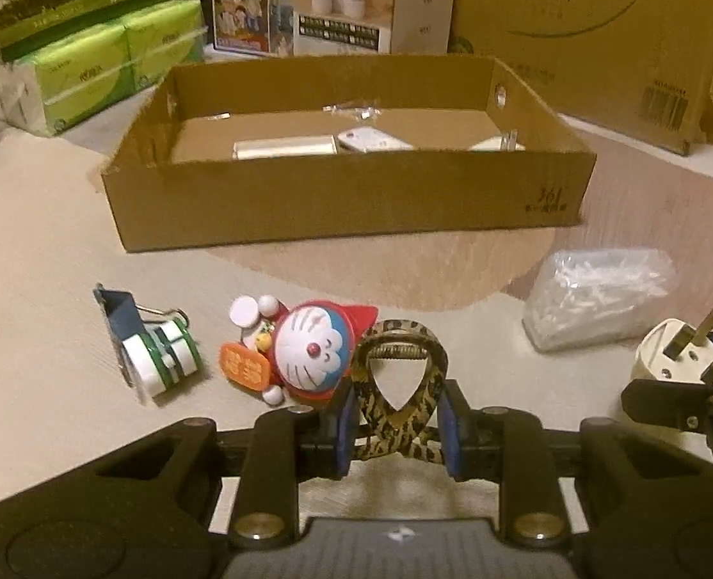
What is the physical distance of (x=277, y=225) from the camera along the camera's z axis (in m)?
0.309

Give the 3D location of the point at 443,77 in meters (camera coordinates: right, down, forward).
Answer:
(0.088, -0.219, 0.454)

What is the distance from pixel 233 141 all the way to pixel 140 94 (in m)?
0.216

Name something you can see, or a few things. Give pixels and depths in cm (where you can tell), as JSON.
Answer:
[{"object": "leopard-print hair clip", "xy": [400, 379]}, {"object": "Doraemon toy", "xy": [306, 350], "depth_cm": 20.5}, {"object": "open cardboard tray", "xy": [348, 201], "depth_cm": 30.2}]

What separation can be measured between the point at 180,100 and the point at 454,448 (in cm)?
45.1

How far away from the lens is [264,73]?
0.432 meters

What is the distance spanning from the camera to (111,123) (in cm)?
46.5

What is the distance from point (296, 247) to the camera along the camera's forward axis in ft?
1.035

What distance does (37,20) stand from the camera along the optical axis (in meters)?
0.401

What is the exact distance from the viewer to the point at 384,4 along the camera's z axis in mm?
401

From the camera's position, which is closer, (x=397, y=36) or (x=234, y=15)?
(x=397, y=36)

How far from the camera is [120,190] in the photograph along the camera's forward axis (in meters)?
0.273

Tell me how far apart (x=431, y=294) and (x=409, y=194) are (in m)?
0.068

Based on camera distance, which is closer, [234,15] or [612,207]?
[612,207]

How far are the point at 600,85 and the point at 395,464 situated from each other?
478 mm

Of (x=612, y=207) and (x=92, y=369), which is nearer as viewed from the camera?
(x=92, y=369)

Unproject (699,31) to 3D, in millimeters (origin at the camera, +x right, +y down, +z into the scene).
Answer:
(360, -276, 354)

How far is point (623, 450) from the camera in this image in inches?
3.04
